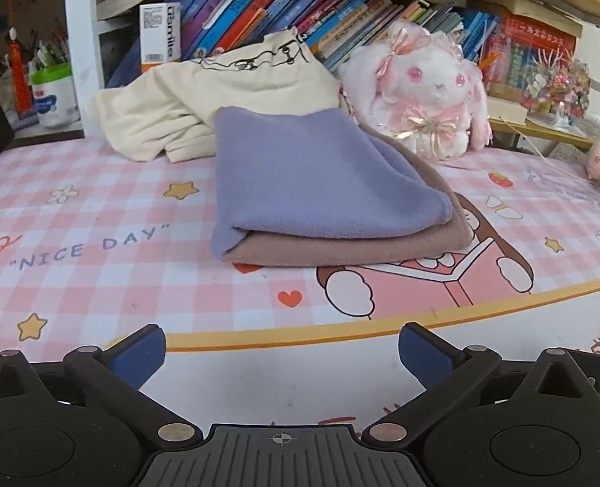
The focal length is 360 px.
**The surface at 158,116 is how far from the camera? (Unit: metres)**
0.403 metres

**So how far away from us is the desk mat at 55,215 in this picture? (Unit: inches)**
11.7 inches

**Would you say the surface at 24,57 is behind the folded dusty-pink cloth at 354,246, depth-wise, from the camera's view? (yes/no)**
yes

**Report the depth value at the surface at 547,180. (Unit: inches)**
17.7 inches

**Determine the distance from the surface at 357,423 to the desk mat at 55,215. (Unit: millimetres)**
321 millimetres

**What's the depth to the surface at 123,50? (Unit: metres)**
0.475 metres

